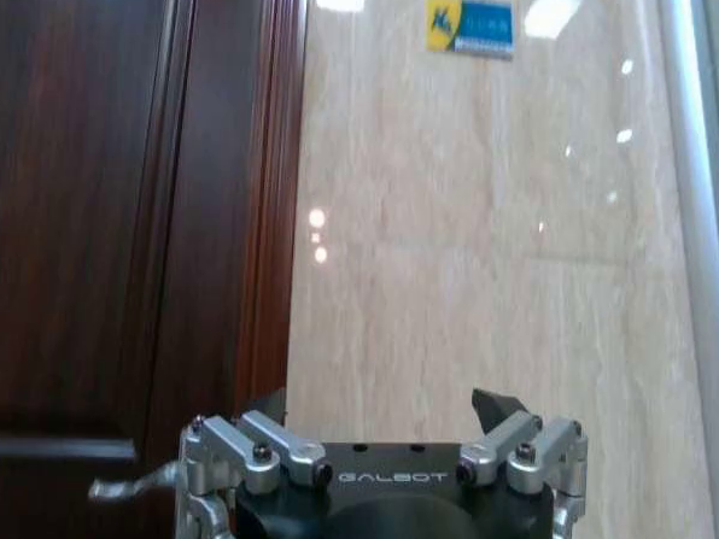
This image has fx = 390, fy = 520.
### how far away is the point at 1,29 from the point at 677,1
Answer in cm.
110.2 cm

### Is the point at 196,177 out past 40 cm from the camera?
Yes

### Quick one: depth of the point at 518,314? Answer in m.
0.539 m

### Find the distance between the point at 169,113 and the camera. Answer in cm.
61.6 cm

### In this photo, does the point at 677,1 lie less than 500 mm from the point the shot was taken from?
No

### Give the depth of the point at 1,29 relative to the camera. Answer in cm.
59.6 cm

